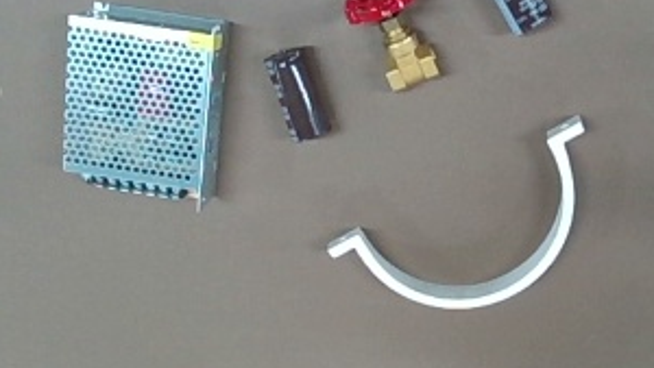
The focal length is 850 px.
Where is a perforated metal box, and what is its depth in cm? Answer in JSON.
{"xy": [142, 114], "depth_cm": 57.0}
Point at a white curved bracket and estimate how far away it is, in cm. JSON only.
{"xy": [447, 297], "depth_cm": 60.7}
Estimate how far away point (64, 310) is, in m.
0.649
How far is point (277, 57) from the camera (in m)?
0.573
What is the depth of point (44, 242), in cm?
63.8
